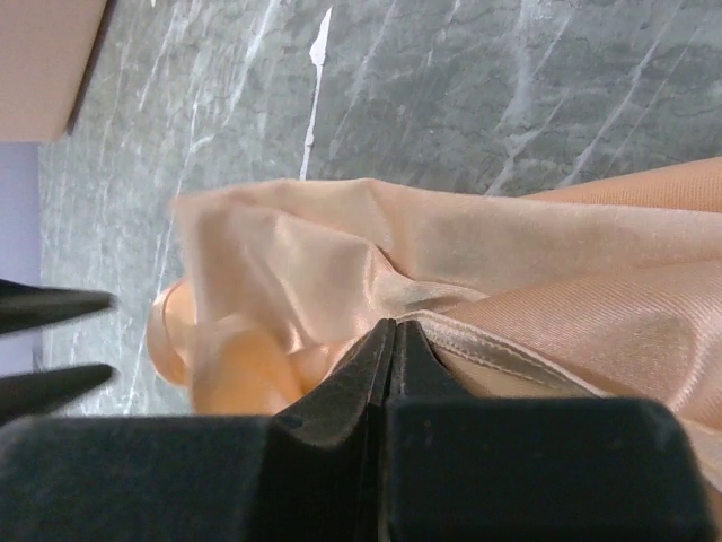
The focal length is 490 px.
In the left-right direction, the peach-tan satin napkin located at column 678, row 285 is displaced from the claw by 6.1 cm to the right.
